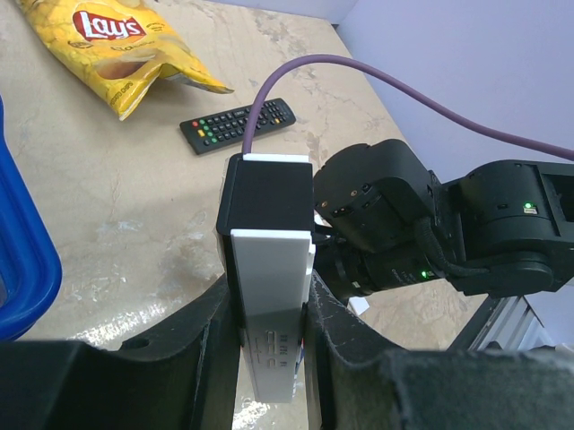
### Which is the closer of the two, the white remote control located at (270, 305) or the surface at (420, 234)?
white remote control located at (270, 305)

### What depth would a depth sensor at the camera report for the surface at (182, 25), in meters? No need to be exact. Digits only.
0.54

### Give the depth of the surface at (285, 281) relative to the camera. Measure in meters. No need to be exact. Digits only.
0.09

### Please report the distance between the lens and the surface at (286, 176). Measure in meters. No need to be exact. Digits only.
0.09

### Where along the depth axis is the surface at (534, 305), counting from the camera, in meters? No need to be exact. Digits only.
0.73

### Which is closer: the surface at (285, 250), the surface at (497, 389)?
surface at (497, 389)

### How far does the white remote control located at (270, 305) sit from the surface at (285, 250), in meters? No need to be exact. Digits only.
0.03

